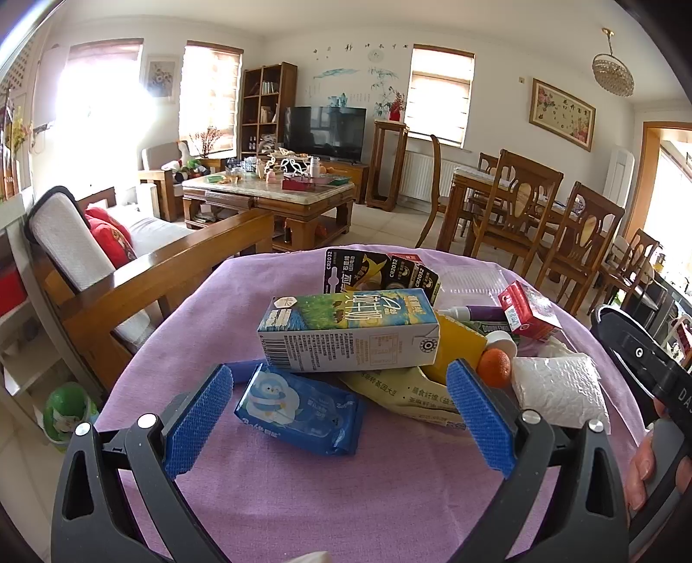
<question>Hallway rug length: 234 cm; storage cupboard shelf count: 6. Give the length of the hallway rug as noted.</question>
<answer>234 cm</answer>
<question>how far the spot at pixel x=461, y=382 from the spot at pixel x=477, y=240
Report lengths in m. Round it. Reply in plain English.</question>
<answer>A string stretched from the spot at pixel x=461, y=382 to the spot at pixel x=477, y=240 would measure 1.7 metres.</answer>
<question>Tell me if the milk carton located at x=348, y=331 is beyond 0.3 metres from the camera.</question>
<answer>No.</answer>
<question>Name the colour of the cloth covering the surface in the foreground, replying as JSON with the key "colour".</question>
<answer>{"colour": "purple"}</answer>
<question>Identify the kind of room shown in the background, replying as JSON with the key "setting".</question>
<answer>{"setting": "living and dining room"}</answer>
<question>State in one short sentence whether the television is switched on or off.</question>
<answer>The television appears to be switched off, as its screen is dark.</answer>
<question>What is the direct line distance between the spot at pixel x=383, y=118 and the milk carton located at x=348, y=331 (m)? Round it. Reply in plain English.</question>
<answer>The direct distance between the spot at pixel x=383, y=118 and the milk carton located at x=348, y=331 works out to 3.6 metres.</answer>
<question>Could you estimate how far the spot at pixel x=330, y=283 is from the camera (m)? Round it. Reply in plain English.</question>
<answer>The spot at pixel x=330, y=283 appears at a camera distance of 0.3 metres.</answer>
